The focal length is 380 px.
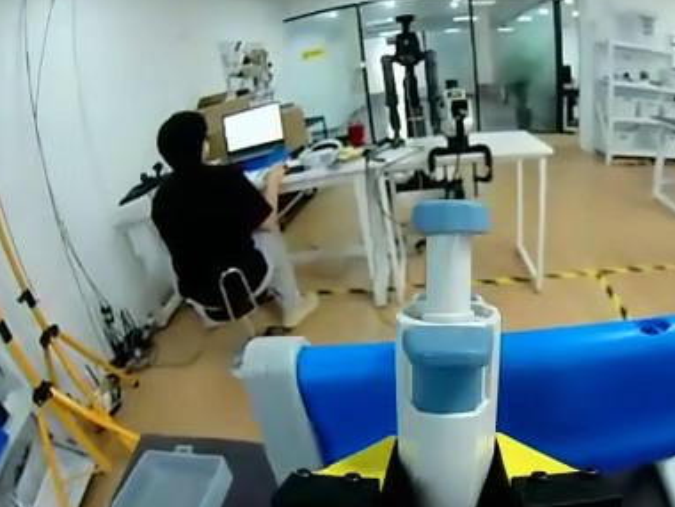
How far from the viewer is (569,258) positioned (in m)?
1.892

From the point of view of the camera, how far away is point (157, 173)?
6.464 feet

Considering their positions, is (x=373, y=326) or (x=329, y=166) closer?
(x=329, y=166)

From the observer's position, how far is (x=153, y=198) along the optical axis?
1.398m

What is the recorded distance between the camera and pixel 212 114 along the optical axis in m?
2.928

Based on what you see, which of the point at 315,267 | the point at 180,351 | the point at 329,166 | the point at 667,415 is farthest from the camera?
the point at 315,267

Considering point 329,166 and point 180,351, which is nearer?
point 329,166

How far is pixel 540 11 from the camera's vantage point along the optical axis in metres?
4.077

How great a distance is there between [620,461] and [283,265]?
1822mm

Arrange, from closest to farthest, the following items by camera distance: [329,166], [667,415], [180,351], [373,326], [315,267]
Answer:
[667,415] → [329,166] → [373,326] → [180,351] → [315,267]

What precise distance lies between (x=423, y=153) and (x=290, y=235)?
172.0 centimetres

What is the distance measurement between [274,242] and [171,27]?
2.549 meters

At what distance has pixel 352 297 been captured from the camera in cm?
206.8

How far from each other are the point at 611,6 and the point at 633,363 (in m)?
4.801

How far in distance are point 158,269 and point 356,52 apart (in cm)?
413.4

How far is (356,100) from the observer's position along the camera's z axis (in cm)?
533.1

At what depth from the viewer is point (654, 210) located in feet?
7.178

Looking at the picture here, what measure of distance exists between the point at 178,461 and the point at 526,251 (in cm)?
218.0

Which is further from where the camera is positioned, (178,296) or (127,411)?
(178,296)

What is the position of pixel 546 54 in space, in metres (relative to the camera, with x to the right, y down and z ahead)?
(2.769, -3.047, 4.349)

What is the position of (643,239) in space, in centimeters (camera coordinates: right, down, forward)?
(198.1, -15.5, 188.8)

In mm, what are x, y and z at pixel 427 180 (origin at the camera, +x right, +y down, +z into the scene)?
(726, -617, 3055)

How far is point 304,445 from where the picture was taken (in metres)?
0.128
